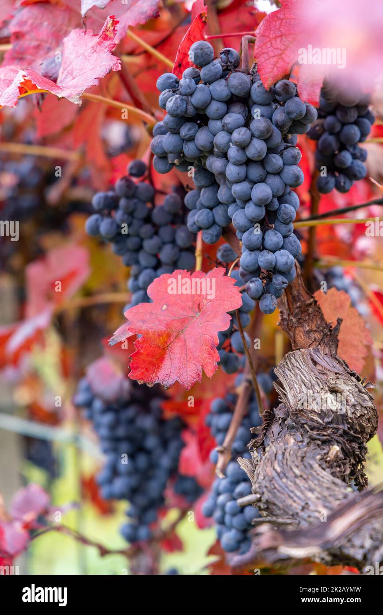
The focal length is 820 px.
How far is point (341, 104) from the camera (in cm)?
62.7
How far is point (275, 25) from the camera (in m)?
0.54
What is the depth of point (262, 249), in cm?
53.1
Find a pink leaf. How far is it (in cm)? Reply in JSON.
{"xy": [181, 327], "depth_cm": 55.7}
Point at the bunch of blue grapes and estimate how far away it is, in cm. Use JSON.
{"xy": [238, 160], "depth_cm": 51.9}
